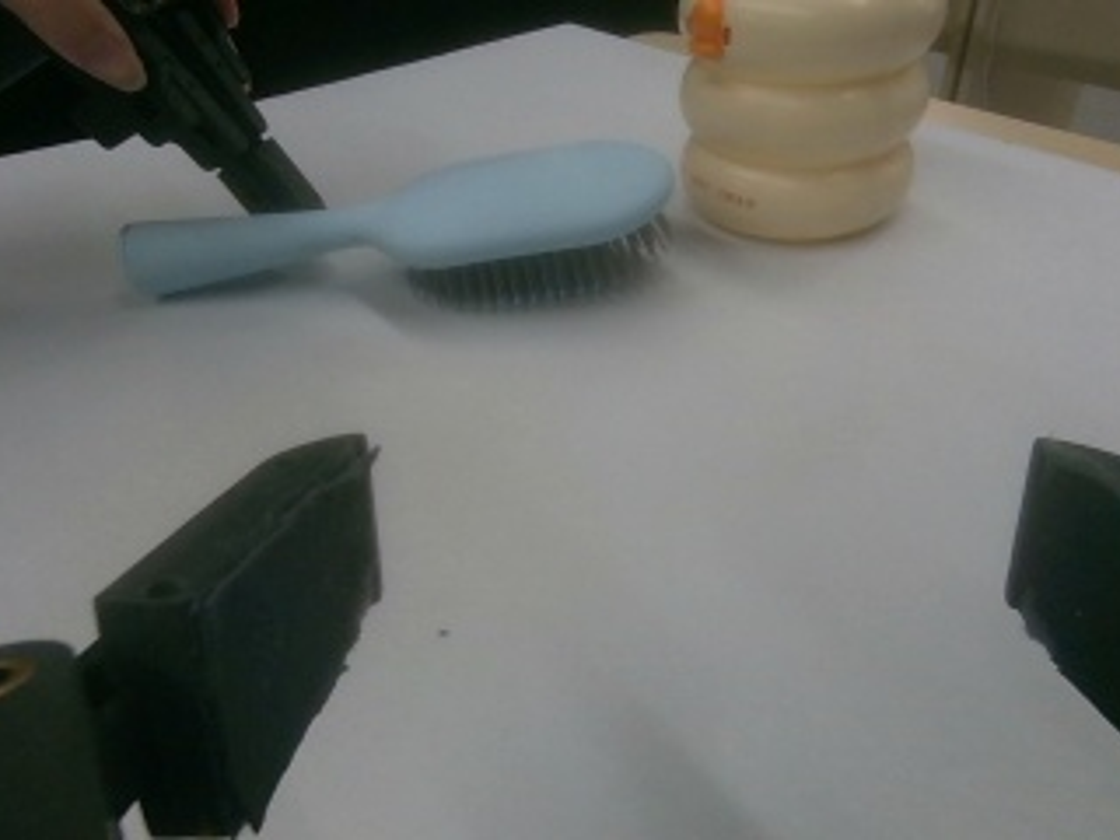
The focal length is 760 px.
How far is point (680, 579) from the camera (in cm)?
19.8
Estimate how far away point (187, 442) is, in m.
0.247
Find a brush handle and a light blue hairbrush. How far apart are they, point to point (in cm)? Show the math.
Brush handle: at (187, 253), depth ≈ 30.3 cm
Light blue hairbrush: at (523, 229), depth ≈ 27.6 cm
Offset across the image ≈ 13.8 cm
Depth offset = 30.3 - 27.6 = 2.7 cm
Distance = √(offset across the image² + depth offset²) = √(13.8² + 2.7²) = 14.1 cm
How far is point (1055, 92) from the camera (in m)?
1.585
